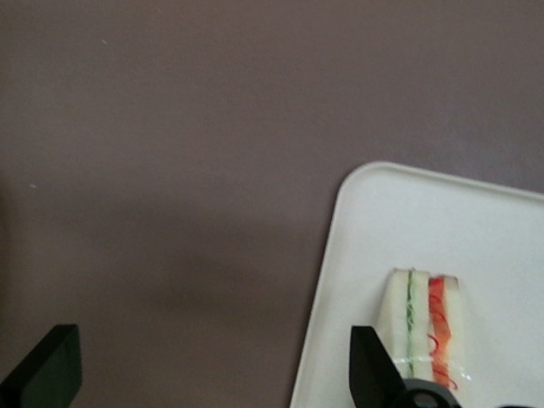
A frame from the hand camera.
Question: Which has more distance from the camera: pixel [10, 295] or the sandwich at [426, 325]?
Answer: That would be pixel [10, 295].

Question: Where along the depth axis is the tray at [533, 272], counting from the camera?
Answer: Around 35.2 cm.

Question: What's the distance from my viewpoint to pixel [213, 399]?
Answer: Approximately 38.2 cm.

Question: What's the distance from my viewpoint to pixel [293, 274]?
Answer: I'd say 37.3 cm.

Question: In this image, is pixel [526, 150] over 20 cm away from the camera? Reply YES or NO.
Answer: YES.

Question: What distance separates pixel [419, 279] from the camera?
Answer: Its depth is about 35.2 cm.

